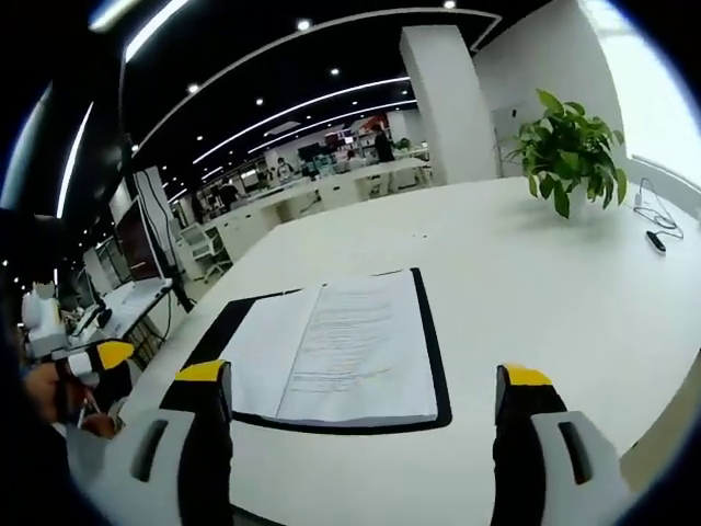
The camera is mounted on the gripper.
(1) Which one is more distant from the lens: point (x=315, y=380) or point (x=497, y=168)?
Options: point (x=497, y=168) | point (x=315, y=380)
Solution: point (x=497, y=168)
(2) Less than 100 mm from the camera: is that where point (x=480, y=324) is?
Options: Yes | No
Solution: No
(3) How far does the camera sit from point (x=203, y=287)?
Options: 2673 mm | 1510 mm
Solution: 2673 mm
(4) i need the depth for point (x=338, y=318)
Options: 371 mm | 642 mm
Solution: 371 mm
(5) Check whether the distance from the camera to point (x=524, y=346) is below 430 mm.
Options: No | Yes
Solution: Yes
